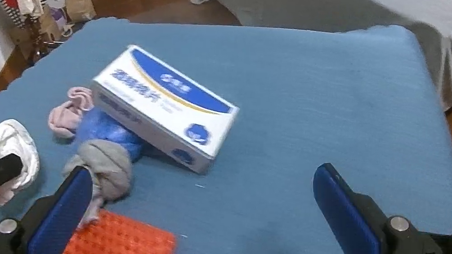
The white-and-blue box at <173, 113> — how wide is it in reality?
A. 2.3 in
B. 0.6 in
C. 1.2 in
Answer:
A
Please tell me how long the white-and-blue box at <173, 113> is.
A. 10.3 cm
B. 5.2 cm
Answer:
A
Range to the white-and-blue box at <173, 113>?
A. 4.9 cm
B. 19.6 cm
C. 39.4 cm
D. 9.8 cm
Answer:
B
